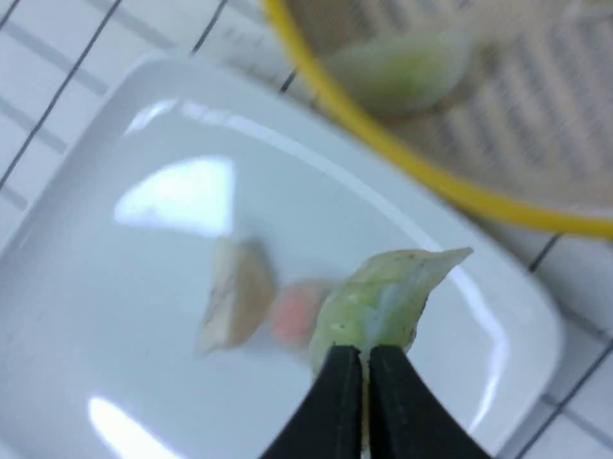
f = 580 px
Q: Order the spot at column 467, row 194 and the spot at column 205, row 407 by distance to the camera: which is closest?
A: spot at column 467, row 194
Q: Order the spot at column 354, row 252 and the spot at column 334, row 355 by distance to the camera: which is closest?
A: spot at column 334, row 355
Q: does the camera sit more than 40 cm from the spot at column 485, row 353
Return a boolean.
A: false
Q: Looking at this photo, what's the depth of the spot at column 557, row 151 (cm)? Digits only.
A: 25
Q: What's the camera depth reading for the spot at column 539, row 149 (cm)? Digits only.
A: 25
